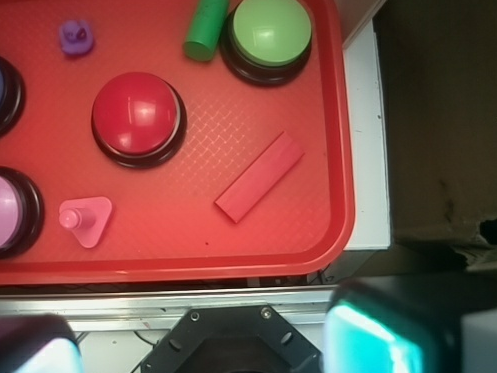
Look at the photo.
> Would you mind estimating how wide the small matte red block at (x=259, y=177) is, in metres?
0.029
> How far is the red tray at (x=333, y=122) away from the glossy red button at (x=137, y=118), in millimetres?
181
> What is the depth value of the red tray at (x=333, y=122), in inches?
12.1
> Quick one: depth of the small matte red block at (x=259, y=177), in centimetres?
30.6
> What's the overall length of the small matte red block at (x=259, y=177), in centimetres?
9.5
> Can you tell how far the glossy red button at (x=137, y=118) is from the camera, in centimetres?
27.7
